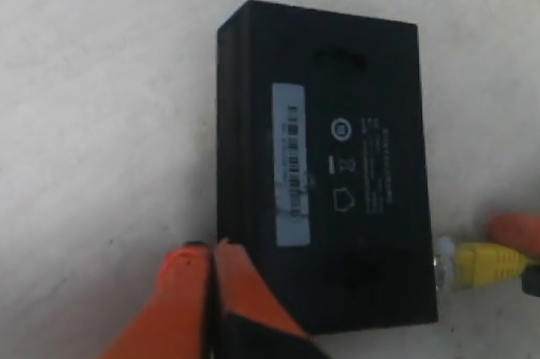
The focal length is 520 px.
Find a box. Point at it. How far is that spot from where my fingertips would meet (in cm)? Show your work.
Where the fingertips would meet: at (215, 279), depth ≈ 12.0 cm
Box: at (326, 159), depth ≈ 12.8 cm
Forward = object depth - fingertip depth = 12.8 - 12.0 = 0.8 cm
Right of the fingertips ≈ 2.8 cm
Down from the fingertips ≈ -2.8 cm
Total distance = √(forward² + right² + down²) = √(0.8² + 2.8² + (-2.8)²) = 4.0 cm
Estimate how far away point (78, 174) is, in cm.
13.2
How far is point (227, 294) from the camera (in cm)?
9.1
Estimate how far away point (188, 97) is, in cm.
14.5
